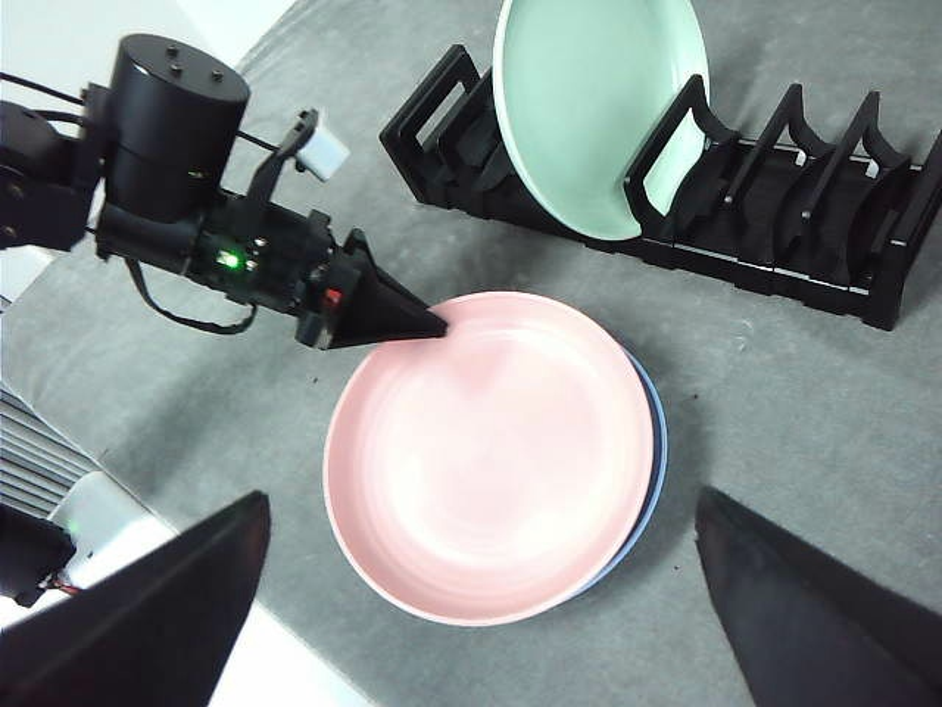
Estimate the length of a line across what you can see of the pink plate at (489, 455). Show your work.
Real size ≈ 20.7 cm
Opposite edges: (349, 560), (627, 362)
Apparent size = √((627 − 349)² + (560 − 362)²) = 341 px
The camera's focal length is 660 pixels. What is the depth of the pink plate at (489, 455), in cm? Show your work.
Distance = focal length × real size ÷ apparent size = 660 × 20.7 ÷ 341 = 40.1 cm
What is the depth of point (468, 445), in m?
0.445
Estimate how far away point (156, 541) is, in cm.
51.7
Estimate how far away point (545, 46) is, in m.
0.429
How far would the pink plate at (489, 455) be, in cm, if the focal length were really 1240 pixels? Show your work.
Distance = focal length × real size ÷ apparent size = 1240 × 20.7 ÷ 341 = 75.3 cm
